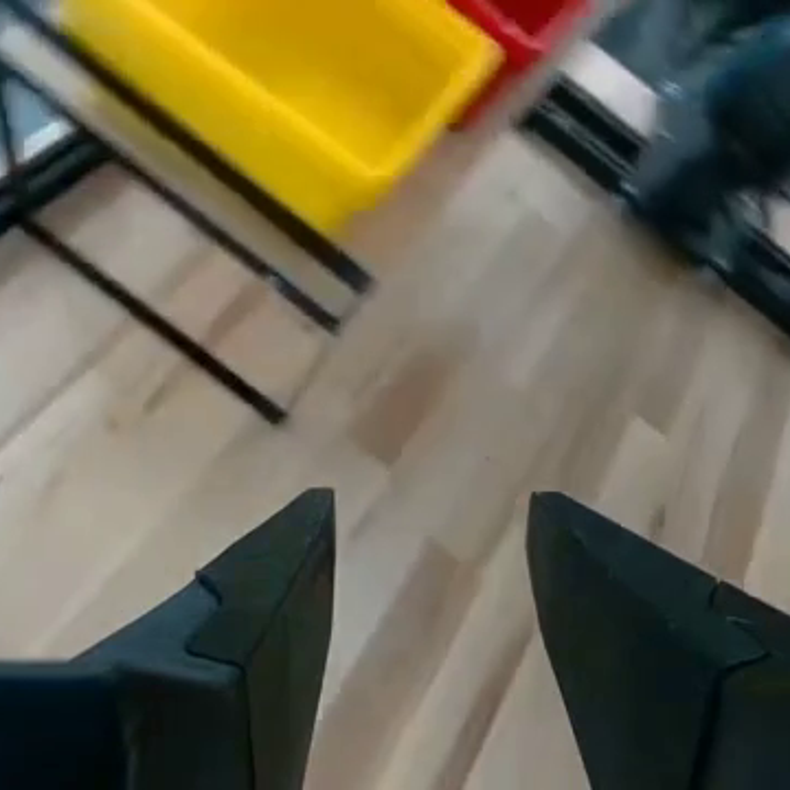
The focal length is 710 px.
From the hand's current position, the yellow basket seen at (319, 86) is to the left.
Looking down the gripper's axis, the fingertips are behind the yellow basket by twelve inches.
